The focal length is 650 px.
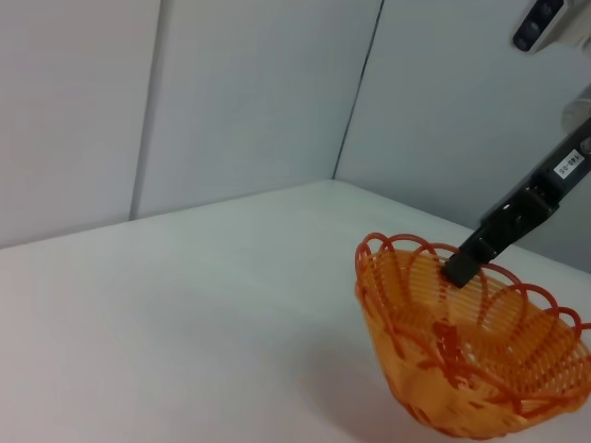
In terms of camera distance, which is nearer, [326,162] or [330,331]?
[330,331]

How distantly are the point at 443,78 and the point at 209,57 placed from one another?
354 mm

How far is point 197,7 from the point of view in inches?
21.40

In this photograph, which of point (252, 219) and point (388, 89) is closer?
point (252, 219)

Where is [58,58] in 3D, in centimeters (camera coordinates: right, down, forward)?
(-16.2, -11.1, 44.8)

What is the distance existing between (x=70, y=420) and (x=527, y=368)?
9.97 inches

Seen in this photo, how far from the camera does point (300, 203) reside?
75.8cm

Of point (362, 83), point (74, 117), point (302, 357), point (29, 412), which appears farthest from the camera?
point (362, 83)

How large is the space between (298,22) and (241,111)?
114 mm

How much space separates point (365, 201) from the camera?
84.0 centimetres

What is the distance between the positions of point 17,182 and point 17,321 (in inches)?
4.72

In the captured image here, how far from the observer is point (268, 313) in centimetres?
46.8

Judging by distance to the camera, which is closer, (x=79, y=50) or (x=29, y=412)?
(x=29, y=412)

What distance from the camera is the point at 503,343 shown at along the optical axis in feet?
1.32

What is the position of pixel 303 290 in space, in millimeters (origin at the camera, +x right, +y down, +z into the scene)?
(6, 56, 524)

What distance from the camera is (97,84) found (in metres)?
0.49

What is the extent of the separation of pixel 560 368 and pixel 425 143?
515mm

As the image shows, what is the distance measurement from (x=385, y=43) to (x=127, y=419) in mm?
647

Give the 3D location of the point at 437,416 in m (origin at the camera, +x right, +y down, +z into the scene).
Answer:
(0.070, 0.096, 0.319)

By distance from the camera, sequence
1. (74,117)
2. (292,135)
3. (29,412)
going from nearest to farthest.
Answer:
(29,412)
(74,117)
(292,135)

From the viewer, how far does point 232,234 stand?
1.988 ft

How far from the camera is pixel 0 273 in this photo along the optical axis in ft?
1.42

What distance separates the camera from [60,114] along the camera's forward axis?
0.47 m
